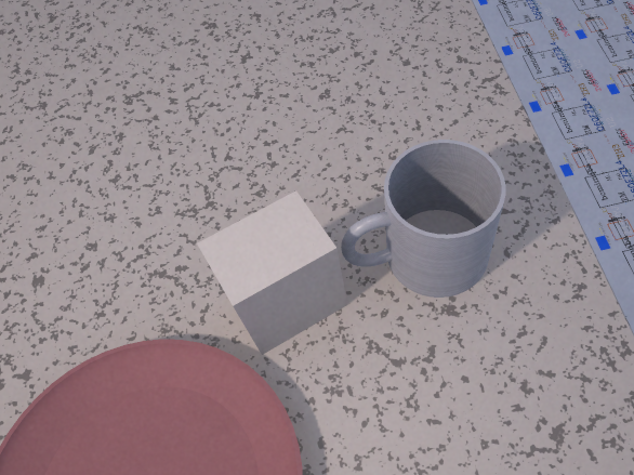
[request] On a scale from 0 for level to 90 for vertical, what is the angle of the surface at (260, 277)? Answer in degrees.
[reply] 0
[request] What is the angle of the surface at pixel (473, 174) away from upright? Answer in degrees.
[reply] 0
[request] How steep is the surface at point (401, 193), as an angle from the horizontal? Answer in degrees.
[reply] 90
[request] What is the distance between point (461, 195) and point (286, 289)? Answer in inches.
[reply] 7
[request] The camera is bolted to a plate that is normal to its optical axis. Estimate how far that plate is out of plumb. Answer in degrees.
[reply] 57
